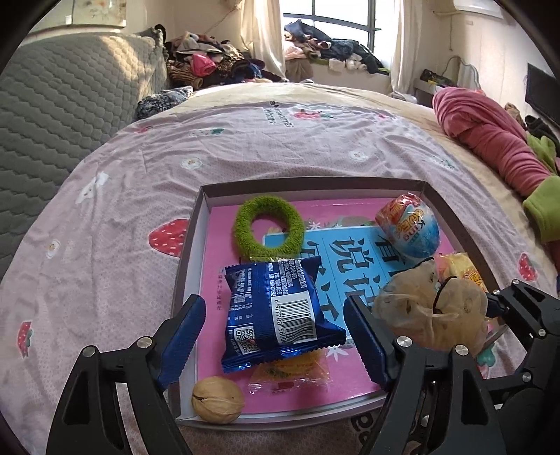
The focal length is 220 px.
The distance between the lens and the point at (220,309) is 16.3 cm.
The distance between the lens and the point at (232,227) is 22.1 cm.
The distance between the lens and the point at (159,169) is 30.5 cm.
